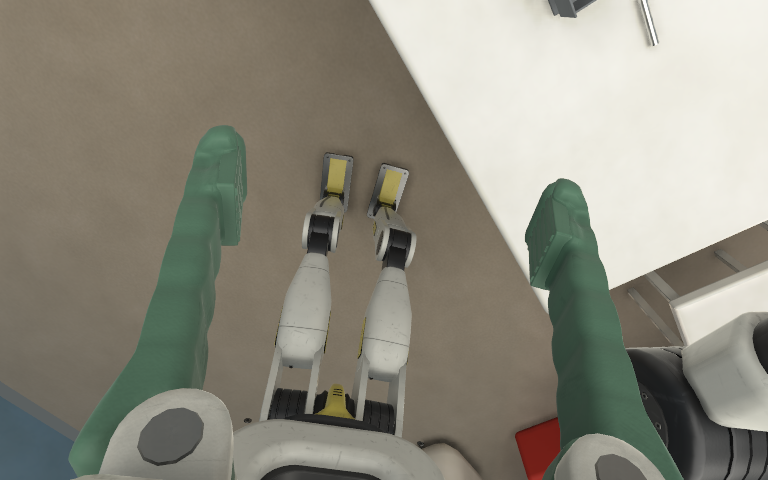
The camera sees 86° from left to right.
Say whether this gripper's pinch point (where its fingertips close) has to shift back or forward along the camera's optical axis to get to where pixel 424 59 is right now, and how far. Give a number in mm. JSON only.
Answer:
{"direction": "forward", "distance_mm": 482}

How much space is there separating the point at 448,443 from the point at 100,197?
2.090 meters

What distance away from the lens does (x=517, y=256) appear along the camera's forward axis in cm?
84.6

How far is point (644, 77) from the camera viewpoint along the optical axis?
2.208 ft

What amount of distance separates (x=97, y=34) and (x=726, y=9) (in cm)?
159.8

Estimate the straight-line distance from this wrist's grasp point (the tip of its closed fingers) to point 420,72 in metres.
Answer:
0.554

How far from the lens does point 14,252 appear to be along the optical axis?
5.558 feet

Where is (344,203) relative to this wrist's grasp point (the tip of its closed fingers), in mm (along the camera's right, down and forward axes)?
(-154, -116, 1391)

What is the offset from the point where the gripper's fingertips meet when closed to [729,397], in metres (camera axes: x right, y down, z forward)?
(0.201, 0.116, 0.071)

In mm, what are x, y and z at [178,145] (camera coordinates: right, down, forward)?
(-733, -337, 1477)

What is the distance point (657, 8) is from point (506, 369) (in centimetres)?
174.0

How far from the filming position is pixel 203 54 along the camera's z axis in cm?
133.0

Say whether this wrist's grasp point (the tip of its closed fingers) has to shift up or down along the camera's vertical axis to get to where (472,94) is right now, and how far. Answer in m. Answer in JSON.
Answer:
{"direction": "up", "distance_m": 0.218}

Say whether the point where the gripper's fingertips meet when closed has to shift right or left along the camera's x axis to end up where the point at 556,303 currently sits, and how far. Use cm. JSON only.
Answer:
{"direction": "right", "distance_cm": 5.1}

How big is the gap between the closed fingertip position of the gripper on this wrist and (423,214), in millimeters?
1452

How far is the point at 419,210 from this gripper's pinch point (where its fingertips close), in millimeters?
1443

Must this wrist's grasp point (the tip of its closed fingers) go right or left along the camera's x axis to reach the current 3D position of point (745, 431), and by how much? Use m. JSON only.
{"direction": "right", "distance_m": 0.226}

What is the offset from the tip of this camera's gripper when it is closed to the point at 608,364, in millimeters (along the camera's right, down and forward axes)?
(48, 52, -78)

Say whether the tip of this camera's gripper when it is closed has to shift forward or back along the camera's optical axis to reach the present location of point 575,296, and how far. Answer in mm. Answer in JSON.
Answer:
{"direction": "back", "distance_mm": 55}

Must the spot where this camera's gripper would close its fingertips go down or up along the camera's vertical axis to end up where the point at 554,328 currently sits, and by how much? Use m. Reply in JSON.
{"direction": "down", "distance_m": 0.050}
